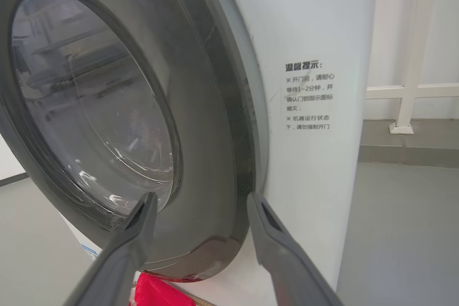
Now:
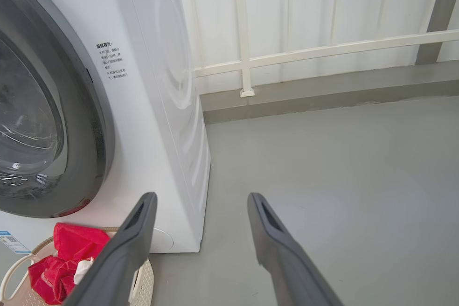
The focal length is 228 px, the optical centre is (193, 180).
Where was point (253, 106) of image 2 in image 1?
[411, 149]
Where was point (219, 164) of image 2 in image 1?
[352, 226]
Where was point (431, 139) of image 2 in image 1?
out of view
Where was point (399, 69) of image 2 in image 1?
out of view
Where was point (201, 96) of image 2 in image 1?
hidden
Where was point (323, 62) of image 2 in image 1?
out of view
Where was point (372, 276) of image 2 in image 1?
out of view
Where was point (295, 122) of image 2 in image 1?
out of view
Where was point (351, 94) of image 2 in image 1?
out of view
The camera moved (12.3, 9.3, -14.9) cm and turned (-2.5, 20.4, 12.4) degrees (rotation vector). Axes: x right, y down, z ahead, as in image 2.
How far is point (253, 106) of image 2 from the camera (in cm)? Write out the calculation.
In image 1: (411, 149)
Lens distortion: too large to triangulate
Estimated depth ≈ 118.1 cm
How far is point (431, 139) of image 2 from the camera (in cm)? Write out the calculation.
In image 1: out of view, so can't triangulate
Estimated depth ≈ 79.8 cm
